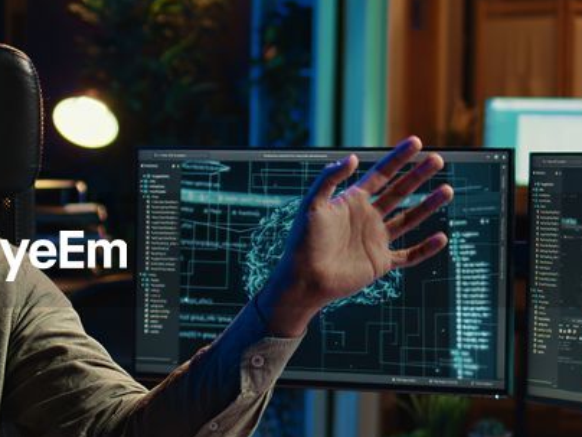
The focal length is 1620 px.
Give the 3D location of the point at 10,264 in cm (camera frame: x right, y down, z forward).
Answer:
(-33, 5, 191)

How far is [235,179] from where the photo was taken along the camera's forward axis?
239cm

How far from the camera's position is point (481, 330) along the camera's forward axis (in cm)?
227

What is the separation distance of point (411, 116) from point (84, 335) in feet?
16.1

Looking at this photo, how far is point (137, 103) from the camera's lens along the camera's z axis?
4955 mm

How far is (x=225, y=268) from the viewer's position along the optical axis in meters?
2.41

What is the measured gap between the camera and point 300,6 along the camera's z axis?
5358mm

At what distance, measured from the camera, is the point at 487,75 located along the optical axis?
7.31 m

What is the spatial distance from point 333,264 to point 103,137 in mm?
3239

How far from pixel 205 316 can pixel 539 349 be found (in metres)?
0.50

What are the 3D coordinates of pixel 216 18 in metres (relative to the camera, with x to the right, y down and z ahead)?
(-0.24, -0.65, 5.24)

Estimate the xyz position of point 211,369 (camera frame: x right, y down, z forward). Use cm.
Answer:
(-8, 16, 167)

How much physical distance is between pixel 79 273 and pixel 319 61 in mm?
1475

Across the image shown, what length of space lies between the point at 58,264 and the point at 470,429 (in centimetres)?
184

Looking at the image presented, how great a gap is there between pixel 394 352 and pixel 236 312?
25cm

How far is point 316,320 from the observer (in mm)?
2350

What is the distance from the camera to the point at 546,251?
87.6 inches

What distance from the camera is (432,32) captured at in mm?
6878
